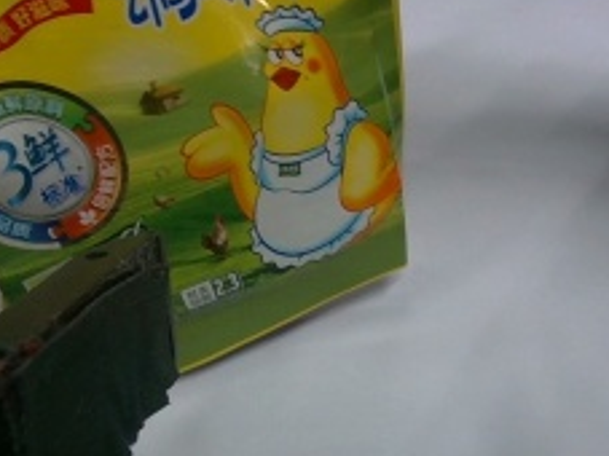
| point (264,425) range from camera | 19 cm. |
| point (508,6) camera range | 46 cm. |
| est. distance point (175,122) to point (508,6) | 39 cm. |
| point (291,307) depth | 21 cm. |
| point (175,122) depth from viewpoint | 17 cm. |
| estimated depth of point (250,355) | 21 cm. |
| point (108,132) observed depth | 16 cm. |
